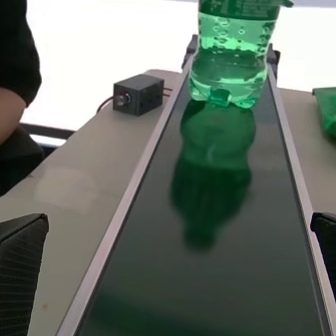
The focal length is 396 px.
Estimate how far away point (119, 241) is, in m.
0.165
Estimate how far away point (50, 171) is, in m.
0.370
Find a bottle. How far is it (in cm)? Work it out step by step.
Position in the image: (239, 27)
Opposite edges: (198, 21), (273, 29)
Span in pixels = √((273 - 198)² + (29 - 21)²) = 75 px
Actual span ≈ 5.5 cm
Depth = focal length × actual span / span in pixels = 396 × 5.5 / 75 = 29.0 cm
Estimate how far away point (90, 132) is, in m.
0.450
